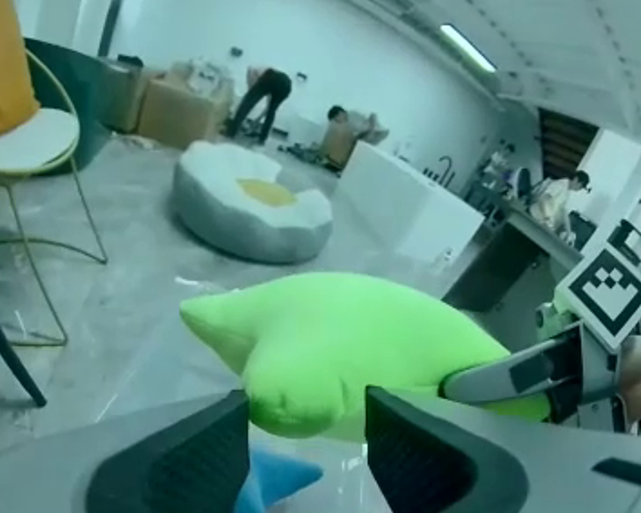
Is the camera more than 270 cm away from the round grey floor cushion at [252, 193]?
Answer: no
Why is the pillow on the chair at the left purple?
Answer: The pillow on that chair is actually orange-yellow, not purple.
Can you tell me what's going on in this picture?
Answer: A bright green plush toy is held in front of the camera by grippers, in a white-walled room with a round cushion, a chair, cardboard boxes and people busy in the background.
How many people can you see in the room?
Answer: Three people.
